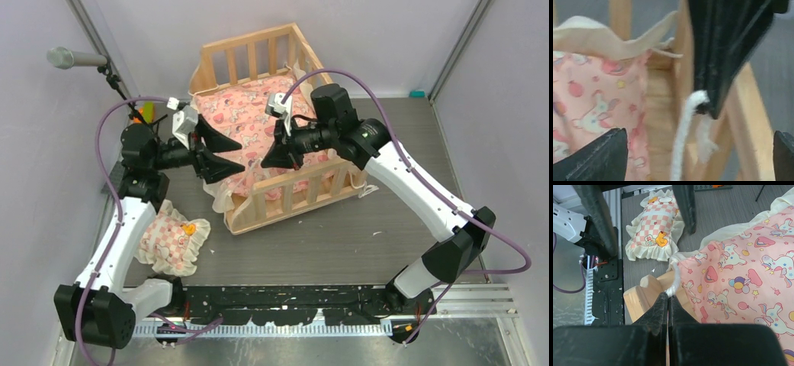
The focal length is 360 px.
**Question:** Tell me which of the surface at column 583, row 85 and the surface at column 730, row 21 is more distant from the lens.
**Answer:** surface at column 583, row 85

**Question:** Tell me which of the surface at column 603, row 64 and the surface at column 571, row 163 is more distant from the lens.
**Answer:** surface at column 603, row 64

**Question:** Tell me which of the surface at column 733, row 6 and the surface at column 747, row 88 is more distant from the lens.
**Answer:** surface at column 747, row 88

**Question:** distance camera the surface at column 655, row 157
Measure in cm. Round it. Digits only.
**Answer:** 43

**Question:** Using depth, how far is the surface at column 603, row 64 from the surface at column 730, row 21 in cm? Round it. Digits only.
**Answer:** 27

